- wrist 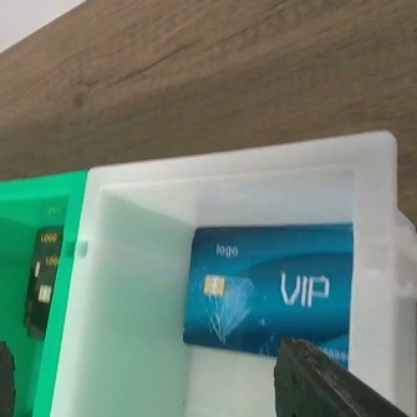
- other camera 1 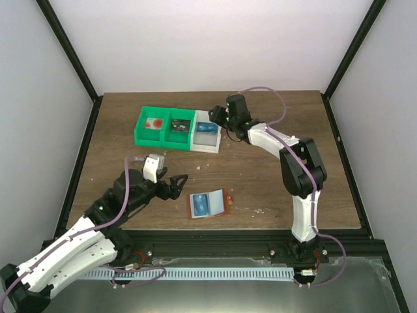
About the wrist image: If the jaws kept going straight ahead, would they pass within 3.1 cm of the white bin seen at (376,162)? nope
